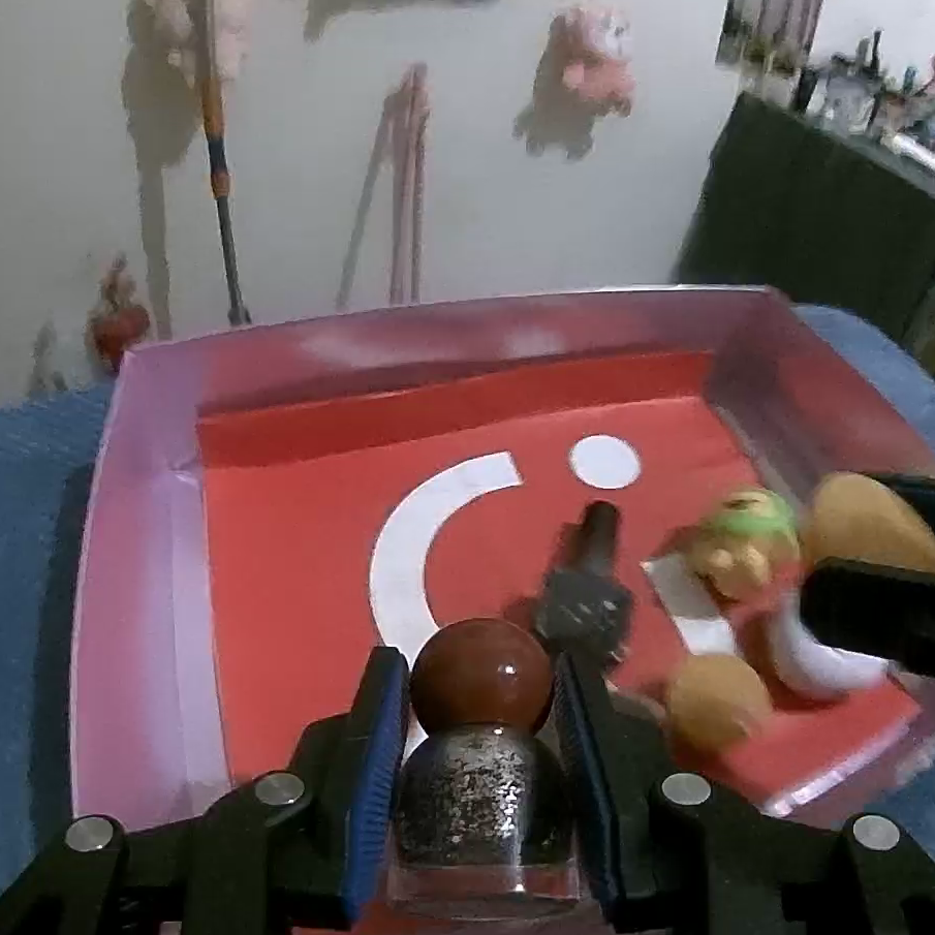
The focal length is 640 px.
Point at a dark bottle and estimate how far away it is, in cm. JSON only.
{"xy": [588, 595], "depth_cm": 21.7}
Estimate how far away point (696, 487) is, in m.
0.283
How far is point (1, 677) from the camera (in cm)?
18.7
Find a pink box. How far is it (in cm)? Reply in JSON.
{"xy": [128, 611], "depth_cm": 17.1}
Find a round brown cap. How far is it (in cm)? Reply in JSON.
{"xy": [482, 674], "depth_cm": 10.4}
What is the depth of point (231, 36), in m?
0.774
